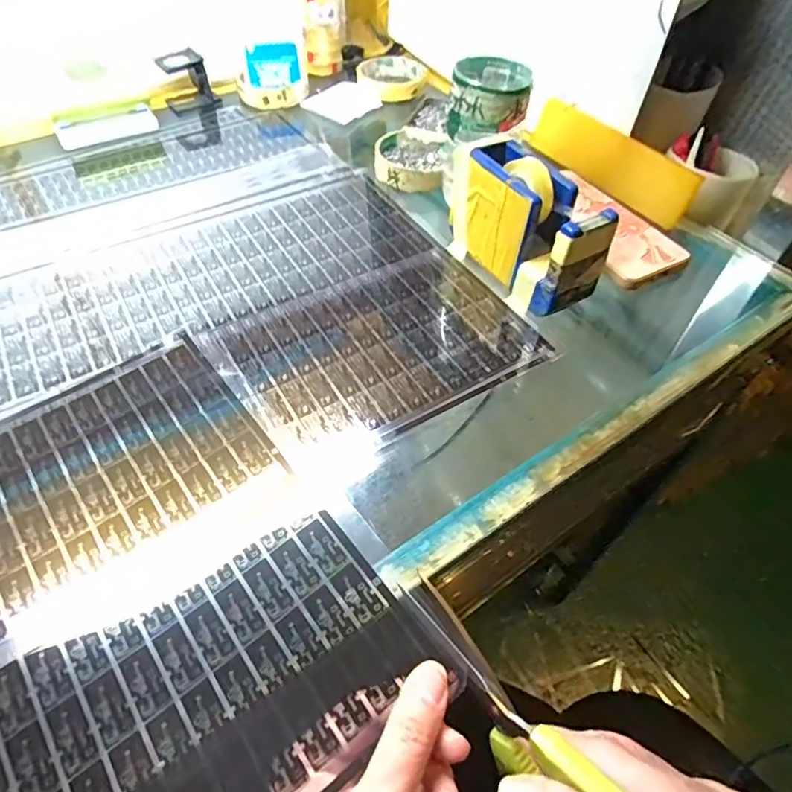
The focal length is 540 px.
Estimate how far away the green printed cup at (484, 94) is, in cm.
44.1
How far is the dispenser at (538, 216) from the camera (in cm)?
41.4
